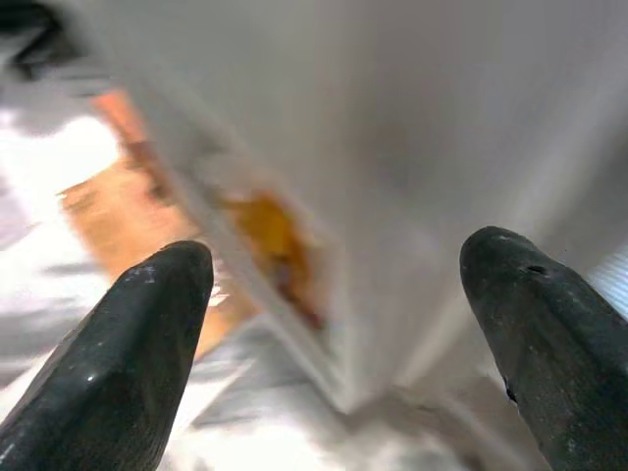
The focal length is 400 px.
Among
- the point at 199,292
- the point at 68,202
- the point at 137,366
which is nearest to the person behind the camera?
the point at 137,366

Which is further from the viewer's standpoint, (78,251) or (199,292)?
(78,251)

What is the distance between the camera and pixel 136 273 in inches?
2.94

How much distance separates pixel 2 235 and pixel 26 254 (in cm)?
9.7

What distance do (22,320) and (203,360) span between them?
1.383 feet

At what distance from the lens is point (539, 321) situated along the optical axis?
0.225 ft

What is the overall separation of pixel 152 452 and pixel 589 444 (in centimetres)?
7.1

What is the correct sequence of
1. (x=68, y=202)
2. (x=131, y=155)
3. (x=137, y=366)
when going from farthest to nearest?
(x=68, y=202) → (x=131, y=155) → (x=137, y=366)

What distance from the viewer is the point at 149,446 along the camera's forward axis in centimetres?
6.7

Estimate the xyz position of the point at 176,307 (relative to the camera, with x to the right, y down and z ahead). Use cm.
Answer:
(-2.6, 1.3, 7.3)

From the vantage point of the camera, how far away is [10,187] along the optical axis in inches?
40.31

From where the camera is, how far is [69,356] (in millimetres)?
57

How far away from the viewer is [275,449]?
2.207 ft

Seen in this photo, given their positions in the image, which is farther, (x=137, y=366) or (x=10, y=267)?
(x=10, y=267)

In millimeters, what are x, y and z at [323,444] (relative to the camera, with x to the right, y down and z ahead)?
(11, 354, 671)

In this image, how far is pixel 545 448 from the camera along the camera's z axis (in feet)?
0.230

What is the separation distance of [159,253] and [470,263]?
7.2 cm

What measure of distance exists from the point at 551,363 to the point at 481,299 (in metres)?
0.026

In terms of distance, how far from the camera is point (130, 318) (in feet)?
0.205

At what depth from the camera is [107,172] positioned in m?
1.021

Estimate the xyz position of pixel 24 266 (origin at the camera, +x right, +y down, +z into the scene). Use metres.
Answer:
(-0.667, 0.069, 0.901)

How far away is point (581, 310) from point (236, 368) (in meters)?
0.759
